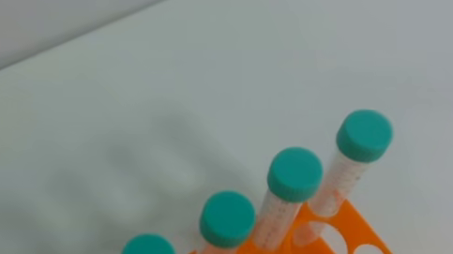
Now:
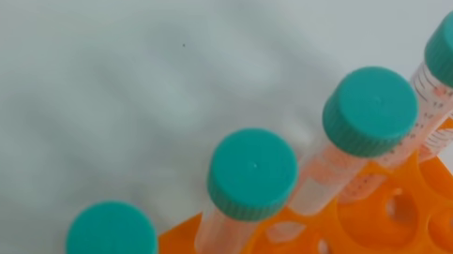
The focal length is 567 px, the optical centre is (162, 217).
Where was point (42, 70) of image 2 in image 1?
[13, 191]
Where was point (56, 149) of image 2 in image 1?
[23, 251]
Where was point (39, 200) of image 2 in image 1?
out of view
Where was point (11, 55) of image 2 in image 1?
out of view
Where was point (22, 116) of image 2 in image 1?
out of view
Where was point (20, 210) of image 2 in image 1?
out of view
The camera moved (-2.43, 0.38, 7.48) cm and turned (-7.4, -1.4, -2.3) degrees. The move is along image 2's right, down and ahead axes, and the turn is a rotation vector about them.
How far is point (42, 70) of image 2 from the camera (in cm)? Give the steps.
Match in image 1: (13, 191)
Lens distortion: small
Without the rotation = (13, 191) rotated by (7.4, 1.4, 2.3) degrees = (28, 111)
Parallax in y = 111 - 70 = 41 px
Pixels from centre = 111 - 217 = -106 px
Depth = (focal length * move down - pixels from centre * move ahead) / parallax = (567 * 0.38 - (-106) * 7.48) / 41 = (215.46 - (-792.88)) / 41 = 1008.34 / 41 = 24.6 cm
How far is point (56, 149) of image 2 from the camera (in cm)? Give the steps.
Match in image 1: (23, 251)
Lens distortion: small
Without the rotation = (23, 251) rotated by (7.4, 1.4, 2.3) degrees = (38, 172)
Parallax in y = 172 - 149 = 23 px
Pixels from centre = 172 - 217 = -45 px
Depth = (focal length * move down - pixels from centre * move ahead) / parallax = (567 * 0.38 - (-45) * 7.48) / 23 = (215.46 - (-336.6)) / 23 = 552.06 / 23 = 24.0 cm
